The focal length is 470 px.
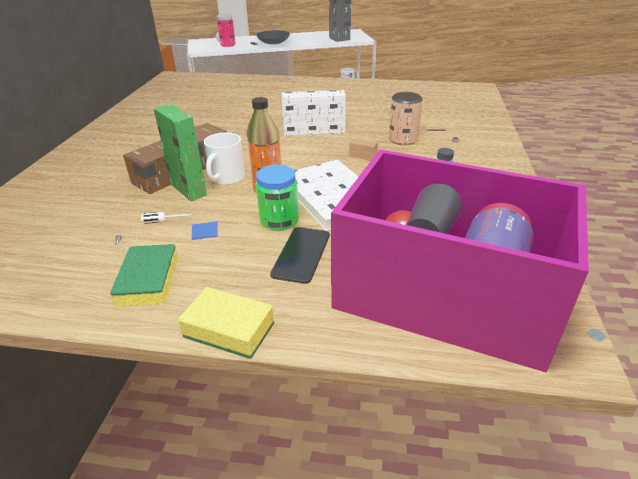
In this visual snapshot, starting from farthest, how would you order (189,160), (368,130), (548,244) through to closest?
(368,130)
(189,160)
(548,244)

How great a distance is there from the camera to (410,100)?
42.83 inches

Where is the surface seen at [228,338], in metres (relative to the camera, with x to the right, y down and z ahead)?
(-0.118, 0.130, 0.618)

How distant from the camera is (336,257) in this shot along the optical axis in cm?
63.8

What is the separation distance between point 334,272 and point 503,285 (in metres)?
0.223

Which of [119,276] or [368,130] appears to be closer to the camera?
[119,276]

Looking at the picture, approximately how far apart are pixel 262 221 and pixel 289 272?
146 mm

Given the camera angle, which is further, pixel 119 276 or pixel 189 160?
pixel 189 160

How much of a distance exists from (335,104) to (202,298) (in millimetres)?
678

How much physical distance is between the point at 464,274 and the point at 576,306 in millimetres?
248

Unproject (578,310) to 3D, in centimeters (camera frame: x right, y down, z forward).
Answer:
(38.2, 10.4, 68.6)

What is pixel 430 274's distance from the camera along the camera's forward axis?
0.588 m

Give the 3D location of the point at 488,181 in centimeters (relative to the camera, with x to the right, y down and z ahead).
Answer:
(25.1, -8.6, 68.9)

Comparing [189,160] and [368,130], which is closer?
[189,160]

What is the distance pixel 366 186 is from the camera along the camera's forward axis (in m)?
0.691

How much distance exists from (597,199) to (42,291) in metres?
2.573

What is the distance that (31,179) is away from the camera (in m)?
1.037

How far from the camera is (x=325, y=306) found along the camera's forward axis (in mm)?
703

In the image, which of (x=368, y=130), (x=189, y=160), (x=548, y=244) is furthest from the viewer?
(x=368, y=130)

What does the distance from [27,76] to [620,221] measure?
8.131 feet

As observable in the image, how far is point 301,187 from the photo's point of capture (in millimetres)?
942

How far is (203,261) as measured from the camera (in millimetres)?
795

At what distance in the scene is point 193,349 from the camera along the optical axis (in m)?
0.643
